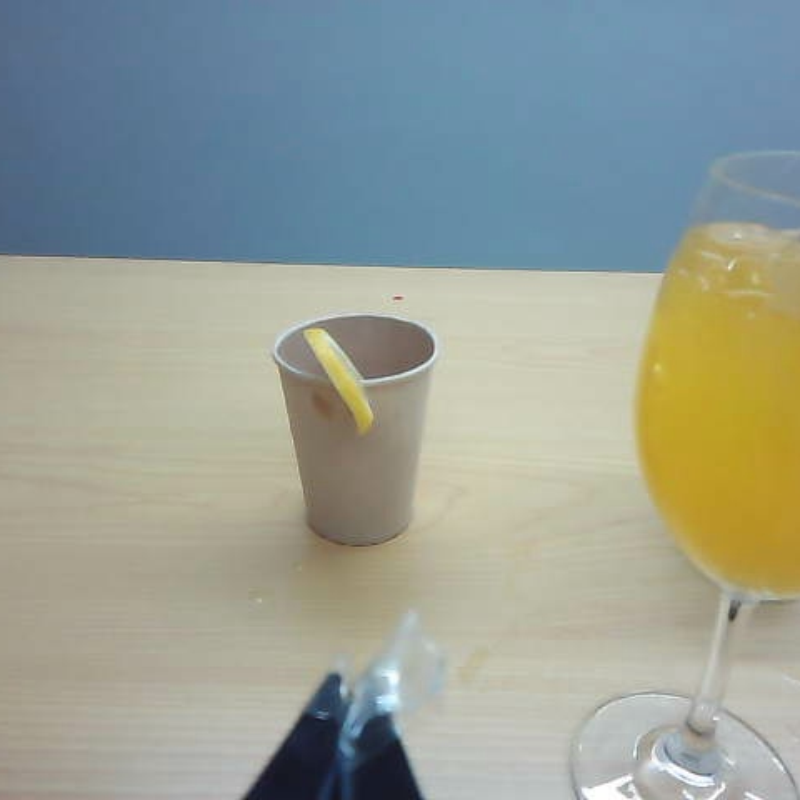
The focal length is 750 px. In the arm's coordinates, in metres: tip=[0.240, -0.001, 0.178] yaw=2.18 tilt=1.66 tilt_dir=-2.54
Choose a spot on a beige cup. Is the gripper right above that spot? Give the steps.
Beige cup: pixel (359, 475)
Going straight down, the gripper lands: below the picture
Error right in the picture ≈ -0.020 m
Error up in the picture ≈ 0.221 m
Picture right, in the arm's axes = (cos(yaw), sin(yaw)) = (cos(2.18), sin(2.18)) = (-0.572, 0.820)
Picture up, in the arm's axes = (-sin(yaw), cos(yaw)) = (-0.820, -0.572)
Move = error right · picture right + error up · picture up = -0.020 · (-0.572, 0.820) + 0.221 · (-0.820, -0.572) = (-0.170, -0.143) m
Goal = tip + move = (0.240, -0.001) + (-0.170, -0.143) = (0.070, -0.144) m
Length of the move = √((-0.170)² + (-0.143)²) = 0.222 m
Lined up (within 0.02 m)? 0.222 ≥ 0.02, so no
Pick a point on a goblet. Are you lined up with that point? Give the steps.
Goblet: pixel (784, 417)
Going straight down, the gripper lands: below the picture
Error right in the picture ≈ 0.083 m
Error up in the picture ≈ 0.069 m
Picture right, in the arm's axes = (cos(yaw), sin(yaw)) = (cos(2.18), sin(2.18)) = (-0.572, 0.820)
Picture up, in the arm's axes = (-sin(yaw), cos(yaw)) = (-0.820, -0.572)
Move = error right · picture right + error up · picture up = 0.083 · (-0.572, 0.820) + 0.069 · (-0.820, -0.572) = (-0.104, 0.029) m
Goal = tip + move = (0.240, -0.001) + (-0.104, 0.029) = (0.136, 0.028) m
Length of the move = √((-0.104)² + 0.029²) = 0.108 m
Lined up (within 0.02 m)? 0.108 ≥ 0.02, so no
